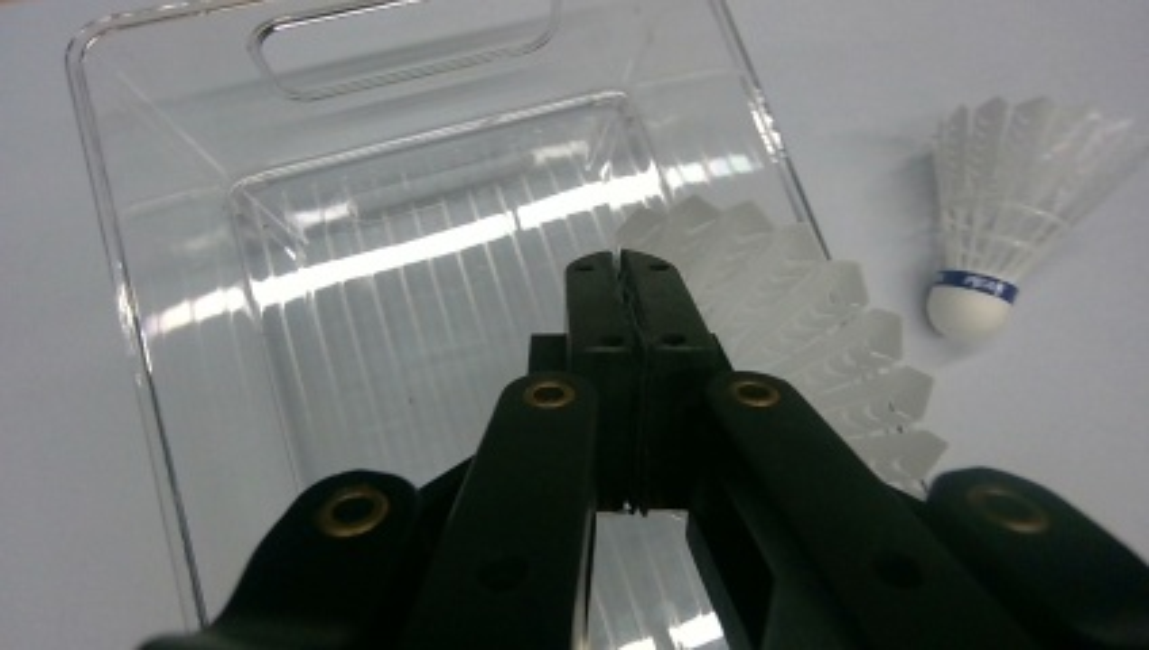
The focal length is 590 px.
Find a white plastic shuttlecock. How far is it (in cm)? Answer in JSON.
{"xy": [1036, 158], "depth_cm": 19.3}
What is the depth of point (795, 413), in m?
0.075
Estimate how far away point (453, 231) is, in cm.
21.2
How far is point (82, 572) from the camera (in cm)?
17.7
